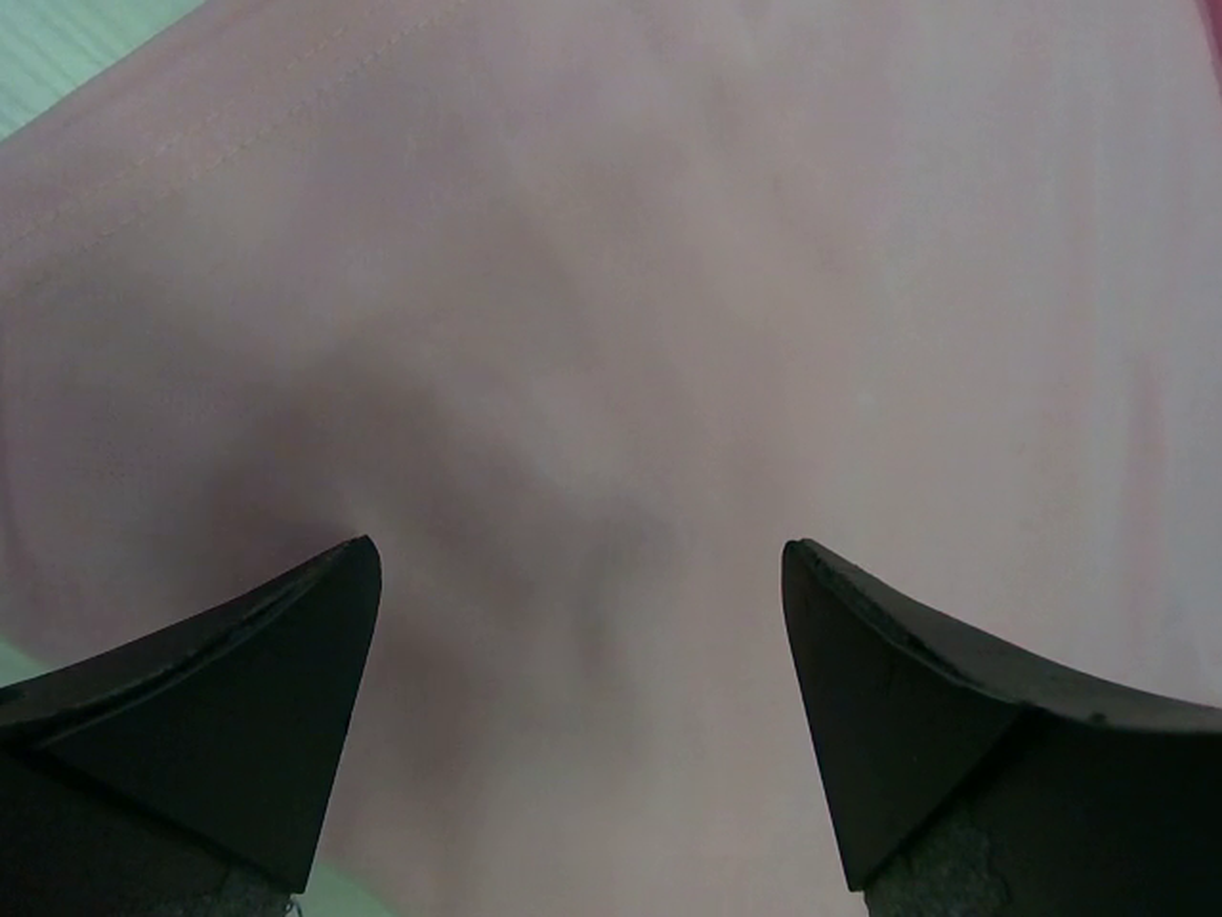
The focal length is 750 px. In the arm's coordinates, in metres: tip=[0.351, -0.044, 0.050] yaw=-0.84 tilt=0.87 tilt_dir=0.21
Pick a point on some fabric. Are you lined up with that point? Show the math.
Fabric: at (583, 300)
Where the gripper would land if it went straight down: (514, 518)
Gap right in the picture: about 0.017 m
Gap up in the picture: about 0.052 m
Picture right, in the arm's axes = (cos(yaw), sin(yaw)) = (cos(-0.84), sin(-0.84)) = (0.667, -0.745)
Picture up, in the arm's axes = (-sin(yaw), cos(yaw)) = (0.745, 0.667)
Move = gap right * picture right + gap up * picture up = 0.017 * (0.667, -0.745) + 0.052 * (0.745, 0.667) = (0.050, 0.022) m
Goal = tip + move = (0.351, -0.044) + (0.050, 0.022) = (0.401, -0.022) m
Length of the move = sqrt(0.050^2 + 0.022^2) = 0.055 m
Lined up (within 0.02 m)? 0.055 >= 0.02, so no
